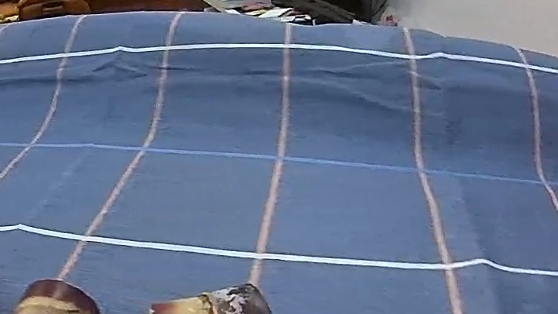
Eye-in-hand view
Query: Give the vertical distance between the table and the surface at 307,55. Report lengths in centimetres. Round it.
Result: 4 cm.
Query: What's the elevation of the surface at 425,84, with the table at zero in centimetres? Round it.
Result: 4 cm.
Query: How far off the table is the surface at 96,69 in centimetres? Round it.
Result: 3 cm.
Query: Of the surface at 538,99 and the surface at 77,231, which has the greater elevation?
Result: The surface at 538,99.
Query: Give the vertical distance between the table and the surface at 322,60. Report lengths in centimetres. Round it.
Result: 4 cm.
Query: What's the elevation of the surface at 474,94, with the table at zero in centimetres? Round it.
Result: 3 cm.
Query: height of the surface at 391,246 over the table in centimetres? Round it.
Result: 0 cm.
